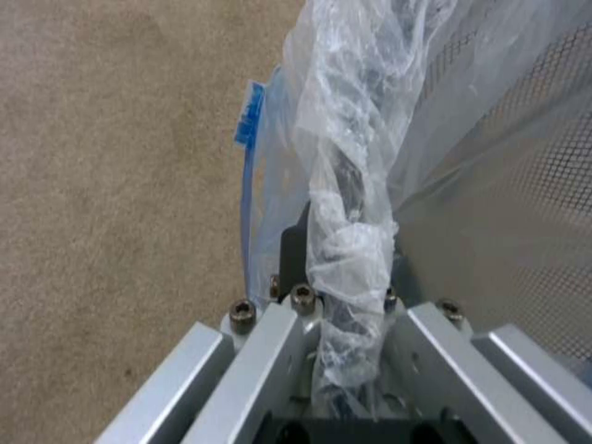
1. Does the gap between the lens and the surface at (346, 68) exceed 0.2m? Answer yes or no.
No
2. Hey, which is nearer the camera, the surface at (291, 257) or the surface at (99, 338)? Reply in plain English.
The surface at (291, 257) sits closer.
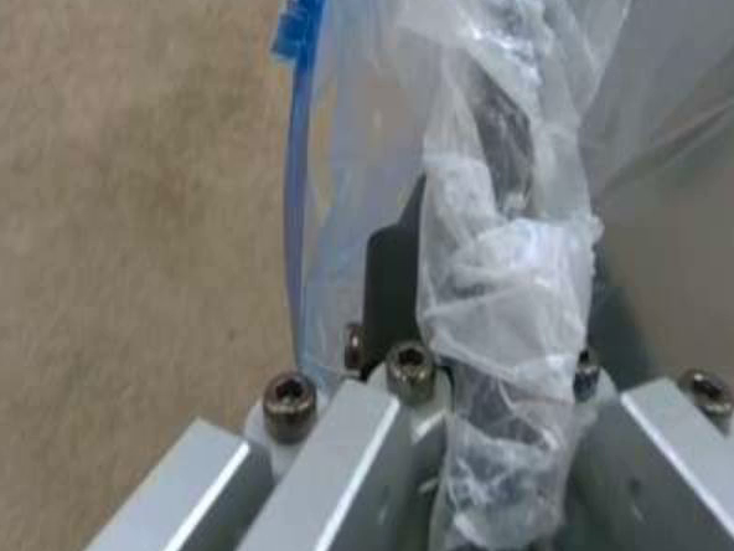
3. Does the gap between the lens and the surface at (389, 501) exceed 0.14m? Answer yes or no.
No
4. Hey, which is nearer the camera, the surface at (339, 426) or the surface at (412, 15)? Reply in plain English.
The surface at (339, 426) sits closer.
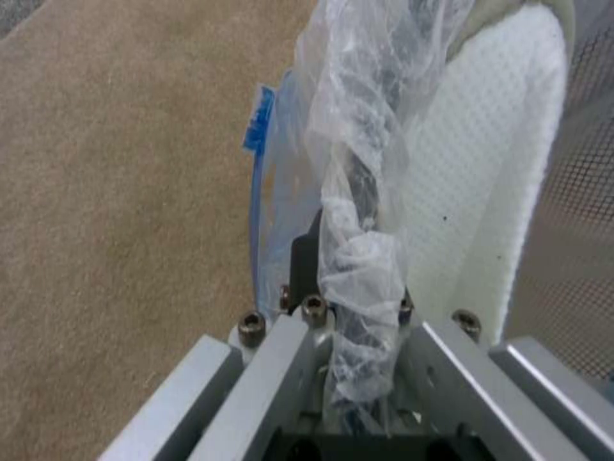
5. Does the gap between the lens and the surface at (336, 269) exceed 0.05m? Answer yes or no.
Yes
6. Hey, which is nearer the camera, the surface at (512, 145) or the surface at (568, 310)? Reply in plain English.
The surface at (512, 145) sits closer.
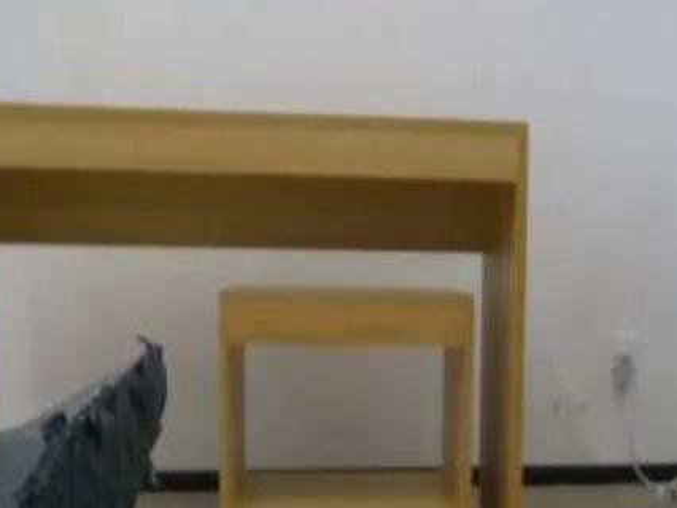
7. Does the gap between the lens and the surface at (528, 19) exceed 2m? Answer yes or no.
Yes
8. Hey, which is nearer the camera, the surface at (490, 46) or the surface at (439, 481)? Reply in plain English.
The surface at (439, 481) sits closer.
